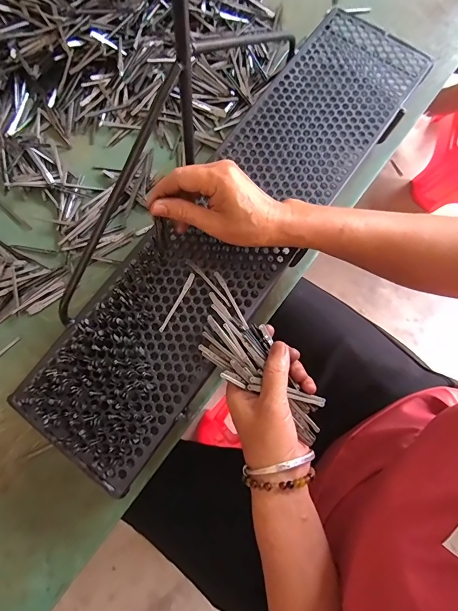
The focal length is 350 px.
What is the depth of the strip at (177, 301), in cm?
35.6
